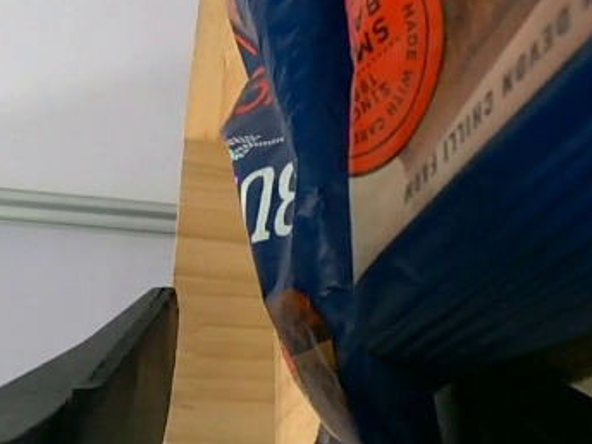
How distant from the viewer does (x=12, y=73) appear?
21.82 inches

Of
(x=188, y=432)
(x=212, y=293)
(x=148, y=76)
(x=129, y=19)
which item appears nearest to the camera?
(x=188, y=432)

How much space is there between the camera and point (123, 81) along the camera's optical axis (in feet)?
1.84

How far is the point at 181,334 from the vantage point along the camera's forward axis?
0.33 m

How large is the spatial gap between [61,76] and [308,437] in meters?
0.41

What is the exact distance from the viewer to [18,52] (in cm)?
53.0

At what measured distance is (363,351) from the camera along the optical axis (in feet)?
0.29

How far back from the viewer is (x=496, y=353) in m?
0.08

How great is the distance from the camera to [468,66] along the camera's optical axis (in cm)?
6.9

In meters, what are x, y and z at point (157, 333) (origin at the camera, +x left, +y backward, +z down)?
(0.026, -0.129, 0.021)

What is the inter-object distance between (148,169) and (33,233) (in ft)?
0.54

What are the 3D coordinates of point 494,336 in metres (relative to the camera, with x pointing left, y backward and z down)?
(-0.022, -0.076, 0.013)

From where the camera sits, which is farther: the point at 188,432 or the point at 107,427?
the point at 188,432

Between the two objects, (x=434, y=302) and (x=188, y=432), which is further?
(x=188, y=432)

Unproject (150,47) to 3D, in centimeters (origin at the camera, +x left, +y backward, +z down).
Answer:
(11.3, -52.4, -13.6)

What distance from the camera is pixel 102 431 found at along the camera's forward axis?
3.70 inches

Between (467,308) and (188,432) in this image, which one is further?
(188,432)

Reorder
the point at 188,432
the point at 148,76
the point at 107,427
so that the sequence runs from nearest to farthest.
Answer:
the point at 107,427 → the point at 188,432 → the point at 148,76

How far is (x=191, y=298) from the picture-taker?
1.096ft

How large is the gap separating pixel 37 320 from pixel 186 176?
421mm

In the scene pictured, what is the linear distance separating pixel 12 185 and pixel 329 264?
70.1 centimetres

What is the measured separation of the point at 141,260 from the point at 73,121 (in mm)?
199

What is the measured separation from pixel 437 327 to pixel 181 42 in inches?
18.71
